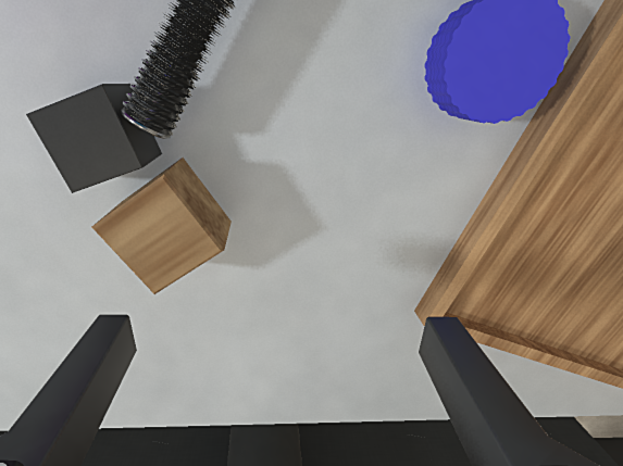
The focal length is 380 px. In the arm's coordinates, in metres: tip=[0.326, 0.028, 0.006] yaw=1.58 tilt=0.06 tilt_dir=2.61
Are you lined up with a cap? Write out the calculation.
Cap: pixel (497, 58)
Going straight down, the gripper lands at: (272, 231)
Offset right in the image ~ 0.082 m
Offset up in the image ~ 0.073 m
Image right, in the arm's axes = (cos(yaw), sin(yaw)) = (cos(1.58), sin(1.58)) = (-0.009, 1.000)
Image up, in the arm's axes = (-sin(yaw), cos(yaw)) = (-1.000, -0.009)
Move = offset right * image right + offset up * image up = 0.082 * (-0.009, 1.000) + 0.073 * (-1.000, -0.009) = (-0.074, 0.081) m
Target = tip + move = (0.326, 0.028) + (-0.074, 0.081) = (0.252, 0.109) m
Length of the move = sqrt((-0.074)**2 + 0.081**2) = 0.110 m
Lined up (within 0.02 m)? 0.110 >= 0.02, so no
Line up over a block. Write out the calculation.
Block: pixel (166, 227)
Going straight down, the gripper lands at: (272, 231)
Offset right in the image ~ -0.041 m
Offset up in the image ~ 0.015 m
Image right, in the arm's axes = (cos(yaw), sin(yaw)) = (cos(1.58), sin(1.58)) = (-0.009, 1.000)
Image up, in the arm's axes = (-sin(yaw), cos(yaw)) = (-1.000, -0.009)
Move = offset right * image right + offset up * image up = -0.041 * (-0.009, 1.000) + 0.015 * (-1.000, -0.009) = (-0.015, -0.041) m
Target = tip + move = (0.326, 0.028) + (-0.015, -0.041) = (0.311, -0.013) m
Length of the move = sqrt((-0.015)**2 + (-0.041)**2) = 0.044 m
Lined up before the move (within 0.02 m)? 0.044 >= 0.02, so no
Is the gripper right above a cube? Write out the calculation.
Cube: pixel (94, 136)
Going straight down, the gripper lands at: (272, 231)
Offset right in the image ~ -0.065 m
Offset up in the image ~ 0.048 m
Image right, in the arm's axes = (cos(yaw), sin(yaw)) = (cos(1.58), sin(1.58)) = (-0.009, 1.000)
Image up, in the arm's axes = (-sin(yaw), cos(yaw)) = (-1.000, -0.009)
Move = offset right * image right + offset up * image up = -0.065 * (-0.009, 1.000) + 0.048 * (-1.000, -0.009) = (-0.047, -0.065) m
Target = tip + move = (0.326, 0.028) + (-0.047, -0.065) = (0.279, -0.037) m
Length of the move = sqrt((-0.047)**2 + (-0.065)**2) = 0.080 m
Lined up (within 0.02 m)? 0.080 >= 0.02, so no
